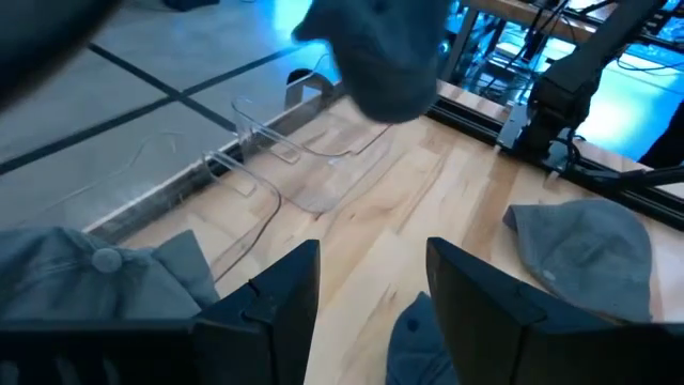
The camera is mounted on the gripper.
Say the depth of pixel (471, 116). Depth: 0.713 meters.
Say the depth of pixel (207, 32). Depth: 2.882 meters.
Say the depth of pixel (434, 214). Depth: 0.502 meters.
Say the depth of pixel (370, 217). Depth: 0.476 meters.
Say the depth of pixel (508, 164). Depth: 0.628 meters.
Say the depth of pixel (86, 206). Depth: 0.401 meters.
